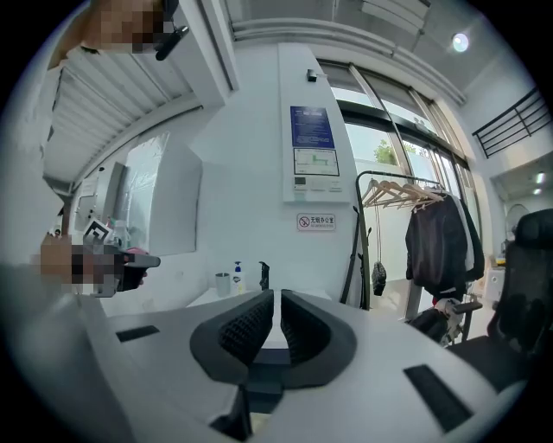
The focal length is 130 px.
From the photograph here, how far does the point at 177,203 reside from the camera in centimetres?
64.6

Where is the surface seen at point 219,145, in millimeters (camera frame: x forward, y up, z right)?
(895, 622, -453)

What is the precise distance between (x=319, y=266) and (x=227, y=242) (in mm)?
601

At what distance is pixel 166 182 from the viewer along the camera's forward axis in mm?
550

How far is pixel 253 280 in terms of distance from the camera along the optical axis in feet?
2.544

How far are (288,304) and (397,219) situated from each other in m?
1.467

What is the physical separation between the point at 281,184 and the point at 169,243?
0.754m

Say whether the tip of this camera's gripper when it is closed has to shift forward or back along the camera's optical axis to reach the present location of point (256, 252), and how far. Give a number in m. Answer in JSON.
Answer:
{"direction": "forward", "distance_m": 0.689}

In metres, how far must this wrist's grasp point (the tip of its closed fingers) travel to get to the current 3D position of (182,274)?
0.696

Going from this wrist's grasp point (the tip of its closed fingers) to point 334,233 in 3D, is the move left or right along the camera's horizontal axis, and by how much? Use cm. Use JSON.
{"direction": "right", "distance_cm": 37.7}

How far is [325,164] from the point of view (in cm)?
80.0

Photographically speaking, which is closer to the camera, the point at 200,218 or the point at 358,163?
the point at 200,218

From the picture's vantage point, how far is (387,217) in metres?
0.997

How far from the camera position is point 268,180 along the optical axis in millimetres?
846

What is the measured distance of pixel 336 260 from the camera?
770 mm

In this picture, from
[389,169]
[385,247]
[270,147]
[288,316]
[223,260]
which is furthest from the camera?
[389,169]

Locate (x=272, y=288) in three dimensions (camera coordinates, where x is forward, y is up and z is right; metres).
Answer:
(0.766, -0.403, -0.027)

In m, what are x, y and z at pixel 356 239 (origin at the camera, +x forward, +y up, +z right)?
(0.730, -0.093, 0.491)

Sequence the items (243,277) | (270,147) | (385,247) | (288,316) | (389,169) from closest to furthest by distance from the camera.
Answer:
1. (288,316)
2. (243,277)
3. (270,147)
4. (385,247)
5. (389,169)

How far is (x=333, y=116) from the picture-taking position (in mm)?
854

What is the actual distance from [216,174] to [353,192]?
962mm

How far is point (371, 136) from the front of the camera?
125.6 cm

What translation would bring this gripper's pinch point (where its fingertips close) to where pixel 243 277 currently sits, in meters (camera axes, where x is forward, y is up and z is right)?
(0.556, -0.234, -0.175)

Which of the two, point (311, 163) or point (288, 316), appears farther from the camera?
point (311, 163)

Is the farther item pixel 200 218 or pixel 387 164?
pixel 387 164

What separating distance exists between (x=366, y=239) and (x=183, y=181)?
1.147 metres

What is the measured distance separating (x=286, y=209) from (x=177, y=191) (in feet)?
2.203
